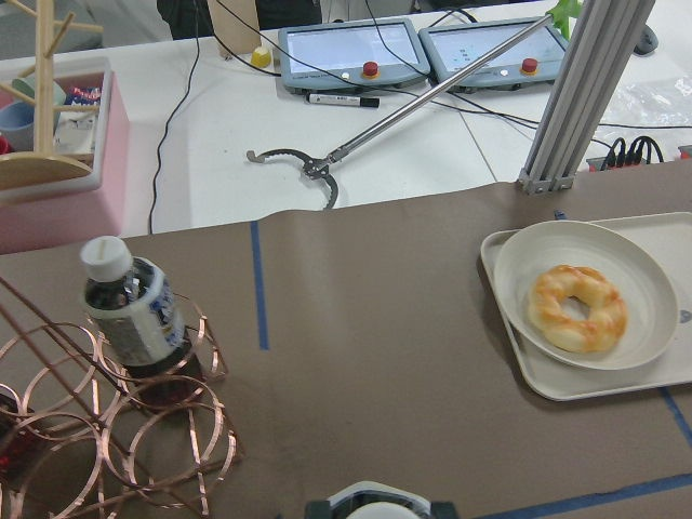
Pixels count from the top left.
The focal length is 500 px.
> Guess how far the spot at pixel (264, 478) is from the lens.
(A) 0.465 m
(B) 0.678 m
(A)
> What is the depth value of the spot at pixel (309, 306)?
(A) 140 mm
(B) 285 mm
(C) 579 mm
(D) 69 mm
(C)
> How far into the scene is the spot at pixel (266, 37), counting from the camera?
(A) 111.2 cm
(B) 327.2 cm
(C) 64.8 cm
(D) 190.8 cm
(A)
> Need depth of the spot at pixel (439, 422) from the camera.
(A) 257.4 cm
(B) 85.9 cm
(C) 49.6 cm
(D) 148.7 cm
(C)
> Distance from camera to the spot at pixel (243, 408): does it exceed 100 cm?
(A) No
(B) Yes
(A)
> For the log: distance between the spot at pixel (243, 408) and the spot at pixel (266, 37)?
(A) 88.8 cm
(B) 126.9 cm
(A)
